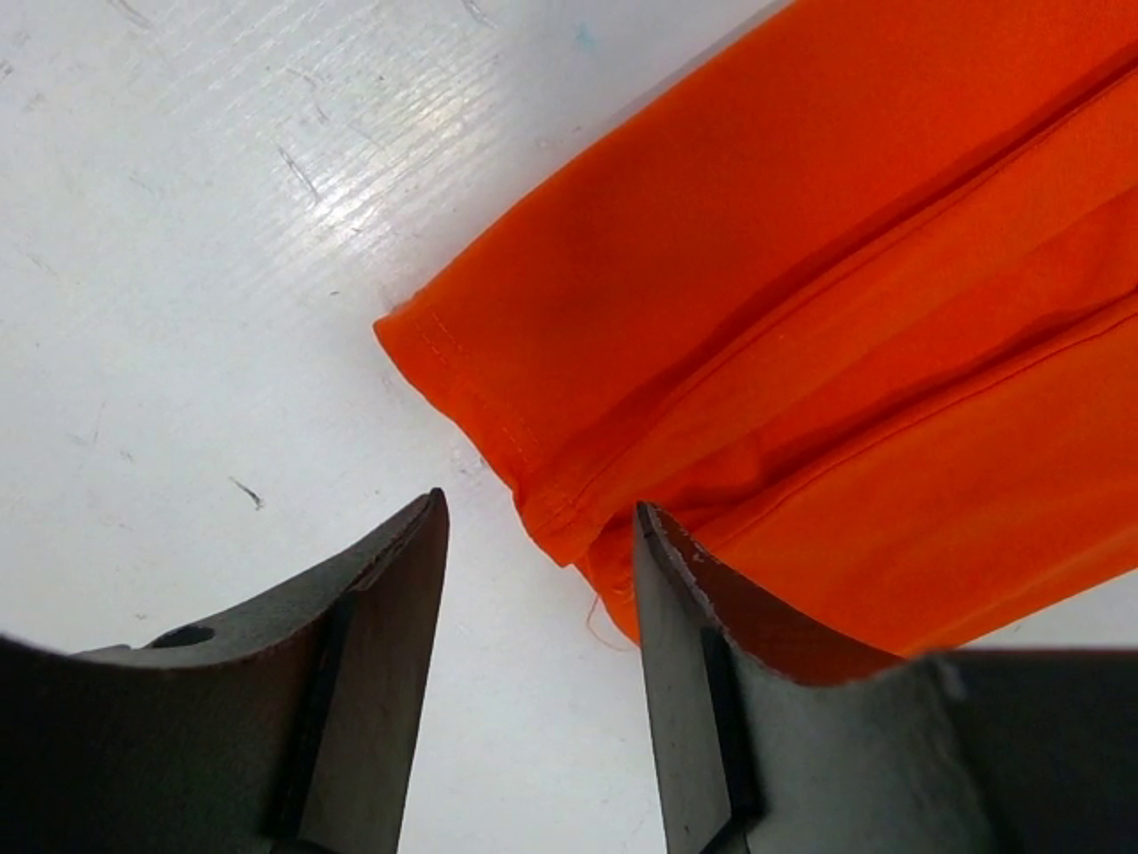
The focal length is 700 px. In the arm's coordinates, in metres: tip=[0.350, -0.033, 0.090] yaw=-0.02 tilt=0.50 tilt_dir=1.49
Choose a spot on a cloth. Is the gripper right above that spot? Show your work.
Cloth: pixel (815, 312)
Spot straight below the gripper: (541, 411)
Offset right in the image ≈ 0.080 m
Offset up in the image ≈ 0.030 m
Image right, in the arm's axes = (cos(yaw), sin(yaw)) = (cos(-0.02), sin(-0.02)) = (1.000, -0.020)
Image up, in the arm's axes = (-sin(yaw), cos(yaw)) = (0.020, 1.000)
Move = offset right * image right + offset up * image up = 0.080 * (1.000, -0.020) + 0.030 * (0.020, 1.000) = (0.081, 0.028) m
Target = tip + move = (0.350, -0.033) + (0.081, 0.028) = (0.431, -0.005) m
Length of the move = sqrt(0.081^2 + 0.028^2) = 0.086 m
Lined up (within 0.02 m)? 0.086 >= 0.02, so no
